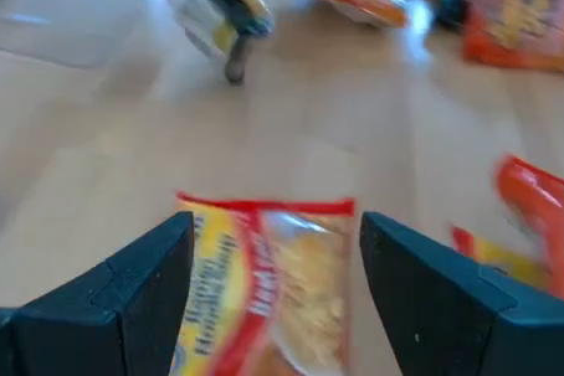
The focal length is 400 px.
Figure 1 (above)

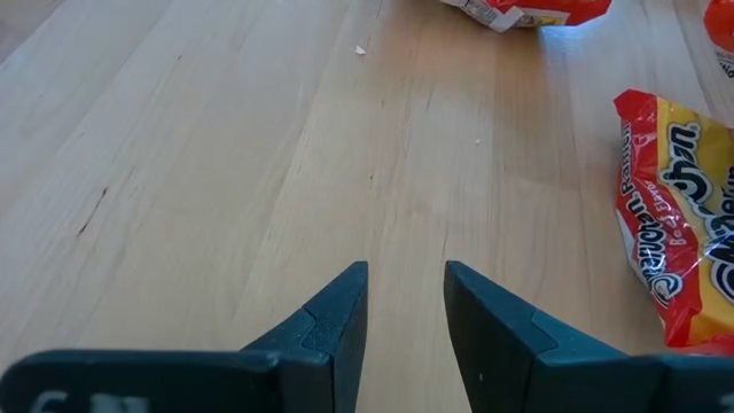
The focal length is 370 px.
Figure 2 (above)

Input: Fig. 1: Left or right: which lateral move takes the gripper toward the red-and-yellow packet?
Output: right
